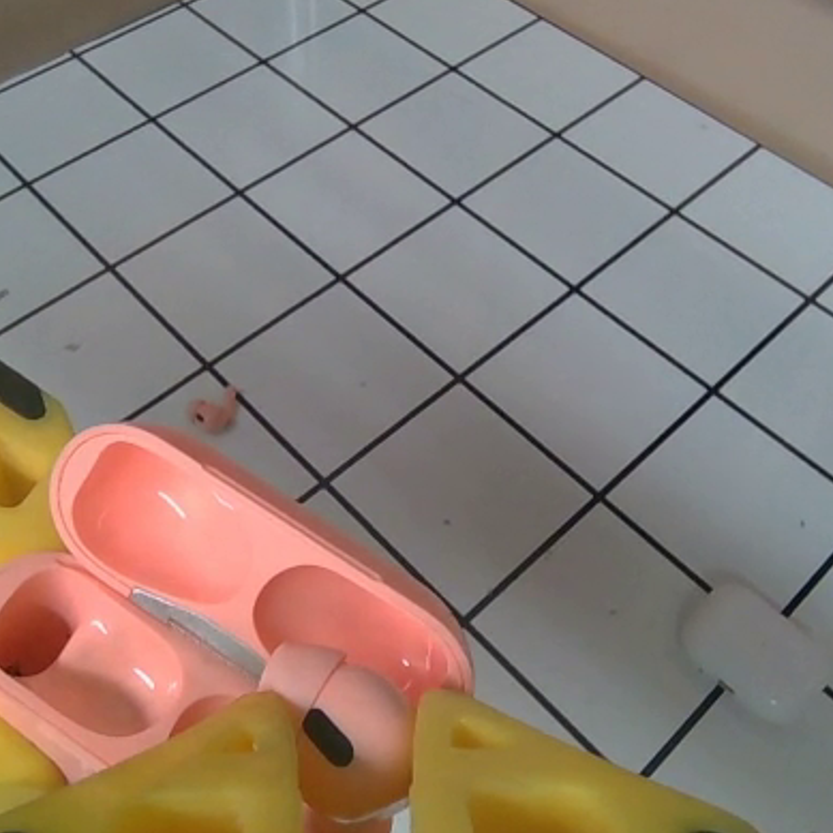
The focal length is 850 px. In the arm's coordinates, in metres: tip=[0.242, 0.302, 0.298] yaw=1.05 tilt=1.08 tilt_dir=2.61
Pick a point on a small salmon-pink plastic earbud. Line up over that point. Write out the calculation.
Small salmon-pink plastic earbud: pixel (354, 716)
Spot straight below the gripper: (356, 747)
Offset right in the image ≈ 0.000 m
Offset up in the image ≈ 0.001 m
Image right, in the arm's axes = (cos(yaw), sin(yaw)) = (cos(1.05), sin(1.05)) = (0.498, 0.867)
Image up, in the arm's axes = (-sin(yaw), cos(yaw)) = (-0.867, 0.498)
Move = offset right × image right + offset up × image up = 0.000 × (0.498, 0.867) + 0.001 × (-0.867, 0.498) = (-0.001, 0.000) m
Target = tip + move = (0.242, 0.302) + (-0.001, 0.000) = (0.241, 0.302) m
Length of the move = √((-0.001)² + 0.000²) = 0.001 m
Lined up already (within 0.02 m)? 0.001 < 0.02, so yes
